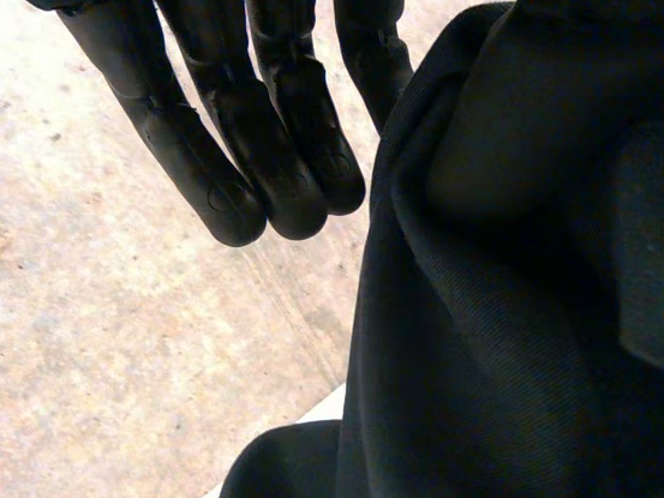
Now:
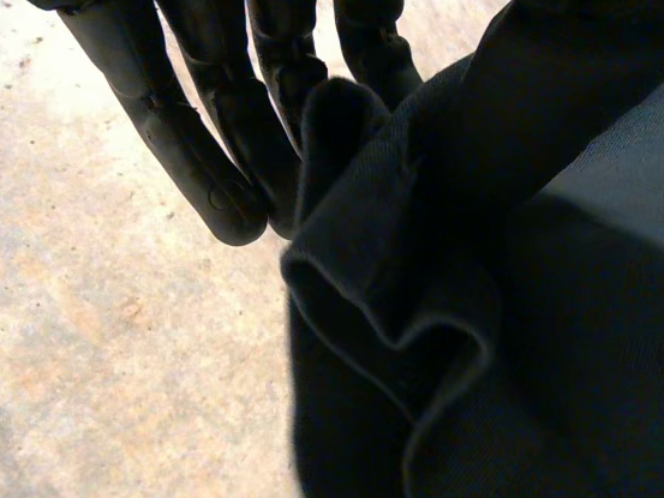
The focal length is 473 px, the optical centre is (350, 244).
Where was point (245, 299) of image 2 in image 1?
[141, 243]
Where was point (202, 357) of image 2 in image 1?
[83, 303]
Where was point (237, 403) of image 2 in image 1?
[122, 357]
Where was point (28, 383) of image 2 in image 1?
out of view
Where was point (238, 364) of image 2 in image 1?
[127, 314]
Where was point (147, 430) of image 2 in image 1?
[9, 382]
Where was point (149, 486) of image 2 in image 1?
[7, 445]
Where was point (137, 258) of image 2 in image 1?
[8, 183]
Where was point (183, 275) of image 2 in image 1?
[66, 209]
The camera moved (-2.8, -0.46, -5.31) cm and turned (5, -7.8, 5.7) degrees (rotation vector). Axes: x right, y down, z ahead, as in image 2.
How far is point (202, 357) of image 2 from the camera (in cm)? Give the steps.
Match in image 1: (83, 303)
Lens distortion: small
Without the rotation = (83, 303) rotated by (-5, 7.8, -5.7) degrees = (167, 362)
Disparity in x = 167 - 202 = -35 px
Pixels from centre = 167 - 350 = -183 px
Depth = (focal length * move right - pixels from centre * move ahead) / disparity = (473 * (-2.8) - (-183) * (-5.31)) / (-35) = (-1324.4 - 971.73) / (-35) = -2296.13 / (-35) = 65.6 cm
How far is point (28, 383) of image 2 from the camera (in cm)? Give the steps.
Match in image 1: out of view, so can't triangulate
Estimated depth ≈ 58.9 cm
